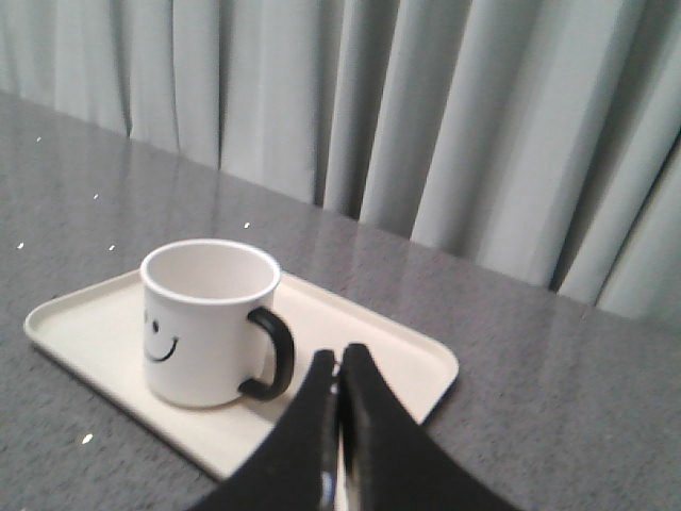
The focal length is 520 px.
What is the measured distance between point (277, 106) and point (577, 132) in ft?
1.337

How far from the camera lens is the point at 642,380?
1.566 feet

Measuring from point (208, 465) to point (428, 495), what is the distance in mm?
286

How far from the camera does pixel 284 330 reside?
33.2 cm

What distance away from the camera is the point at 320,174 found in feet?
2.599

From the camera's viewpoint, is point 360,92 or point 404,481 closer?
point 404,481

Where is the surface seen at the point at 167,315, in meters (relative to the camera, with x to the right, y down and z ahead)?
(-0.106, 0.045, 0.329)

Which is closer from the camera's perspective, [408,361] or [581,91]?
[408,361]

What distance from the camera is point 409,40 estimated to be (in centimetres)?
64.6

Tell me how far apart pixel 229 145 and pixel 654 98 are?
23.12 inches

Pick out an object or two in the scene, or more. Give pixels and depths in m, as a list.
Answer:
- mug [201,320]: 0.324 m
- plate [411,366]: 0.437 m

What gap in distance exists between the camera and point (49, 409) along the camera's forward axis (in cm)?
34.5

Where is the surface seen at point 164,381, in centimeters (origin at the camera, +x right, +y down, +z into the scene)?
(-11.6, 9.3, 35.3)

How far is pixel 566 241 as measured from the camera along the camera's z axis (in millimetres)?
629

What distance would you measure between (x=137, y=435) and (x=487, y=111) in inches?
20.16

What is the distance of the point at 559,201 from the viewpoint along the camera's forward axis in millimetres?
598

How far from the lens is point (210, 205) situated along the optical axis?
2.328 ft

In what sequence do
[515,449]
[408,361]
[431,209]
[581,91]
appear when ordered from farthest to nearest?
[431,209] > [581,91] > [408,361] > [515,449]
